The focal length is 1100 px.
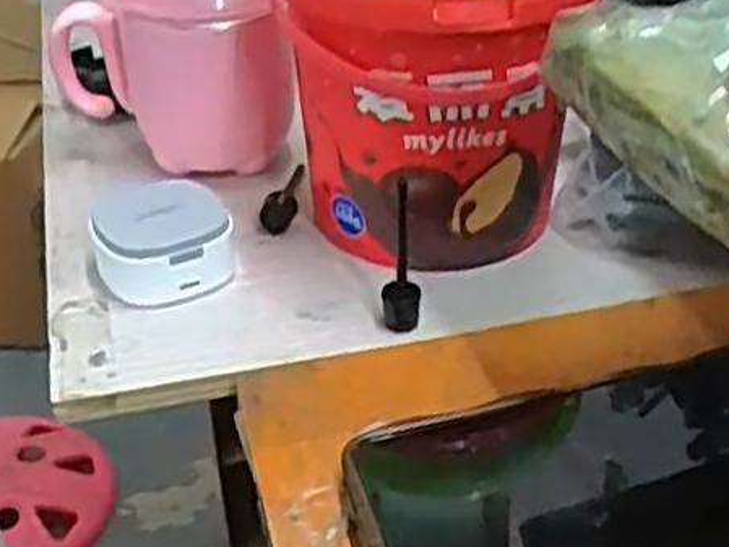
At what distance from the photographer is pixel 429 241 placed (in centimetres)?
45.0

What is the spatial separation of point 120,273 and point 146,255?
0.048ft

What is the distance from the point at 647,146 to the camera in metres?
0.283

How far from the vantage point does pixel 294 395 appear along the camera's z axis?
39.7 cm

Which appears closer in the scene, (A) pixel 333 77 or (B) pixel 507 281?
(A) pixel 333 77

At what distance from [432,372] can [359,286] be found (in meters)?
0.064

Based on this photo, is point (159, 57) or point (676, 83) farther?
point (159, 57)

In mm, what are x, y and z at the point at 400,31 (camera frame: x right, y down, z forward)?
(13, -87, 393)

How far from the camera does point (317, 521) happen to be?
34.3 centimetres

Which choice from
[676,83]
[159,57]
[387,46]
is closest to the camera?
[676,83]

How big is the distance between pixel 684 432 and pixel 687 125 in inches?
11.24

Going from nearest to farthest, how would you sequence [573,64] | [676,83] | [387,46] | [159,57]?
[676,83] → [573,64] → [387,46] → [159,57]

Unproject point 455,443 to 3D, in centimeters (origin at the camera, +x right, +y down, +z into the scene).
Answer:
(4.1, 7.7, 50.1)

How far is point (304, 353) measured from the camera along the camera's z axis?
421mm

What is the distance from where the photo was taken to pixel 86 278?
460 mm

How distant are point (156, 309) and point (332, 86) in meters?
0.113

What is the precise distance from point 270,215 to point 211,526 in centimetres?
86.4

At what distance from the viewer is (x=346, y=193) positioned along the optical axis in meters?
0.452

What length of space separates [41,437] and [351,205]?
3.307 ft

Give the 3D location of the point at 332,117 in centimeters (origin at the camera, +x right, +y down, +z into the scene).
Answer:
(-1.3, -6.2, 43.8)

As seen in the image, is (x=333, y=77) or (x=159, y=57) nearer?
(x=333, y=77)

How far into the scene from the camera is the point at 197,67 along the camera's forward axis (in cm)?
51.2

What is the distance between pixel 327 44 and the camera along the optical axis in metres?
0.410
